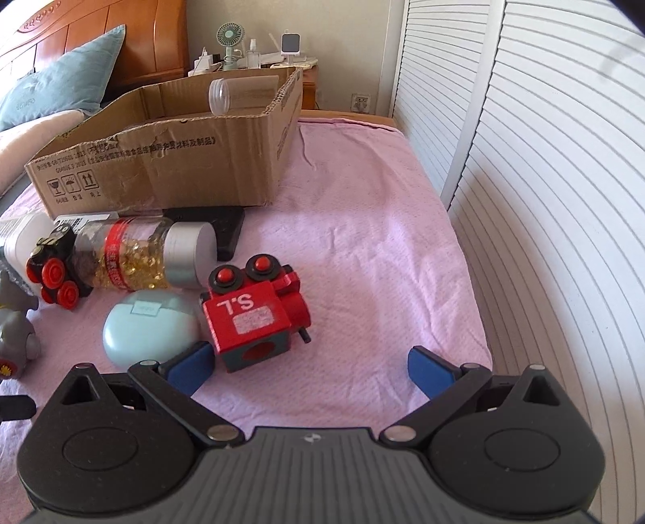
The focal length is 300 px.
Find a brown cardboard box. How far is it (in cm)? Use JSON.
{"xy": [153, 150], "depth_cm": 18.1}
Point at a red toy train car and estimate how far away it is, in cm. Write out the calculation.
Location: (254, 308)
Endpoints: (209, 324), (300, 294)
Span in pixels = sqrt((300 - 209)^2 + (324 - 294)^2) = 96 px
True span: about 4.7 cm
Distance from the camera = focal length * true span / span in pixels = 300 * 4.7 / 96 = 14.7 cm
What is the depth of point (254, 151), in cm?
18.6
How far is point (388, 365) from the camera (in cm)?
14.6
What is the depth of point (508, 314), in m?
0.378
